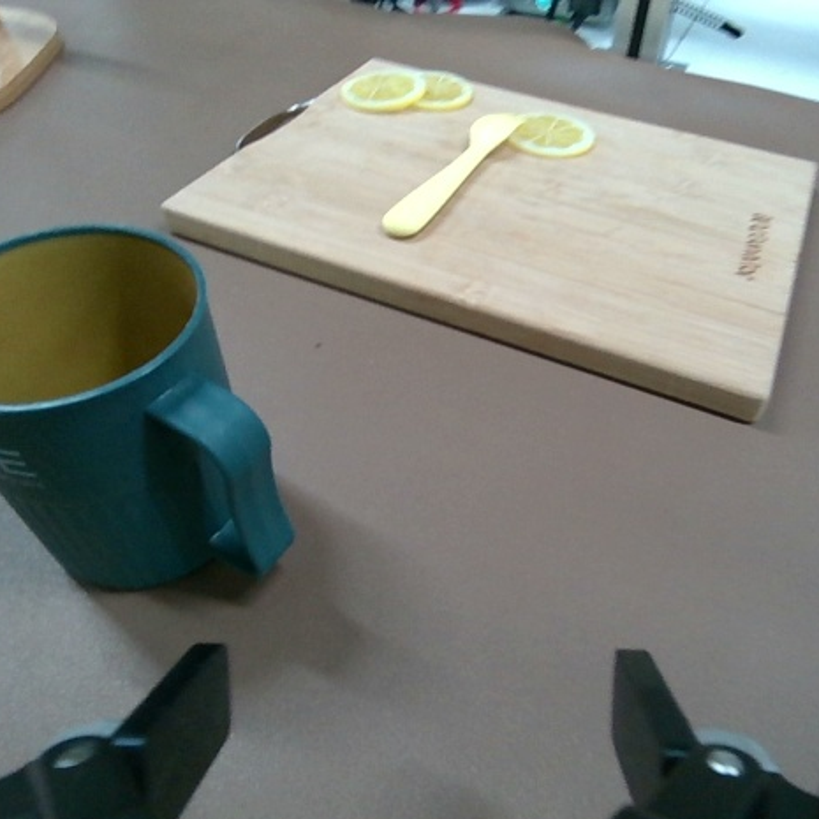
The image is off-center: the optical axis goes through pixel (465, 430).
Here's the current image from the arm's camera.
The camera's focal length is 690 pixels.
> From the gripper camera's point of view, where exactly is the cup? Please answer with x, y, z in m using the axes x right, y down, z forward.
(-0.100, -0.002, 0.173)
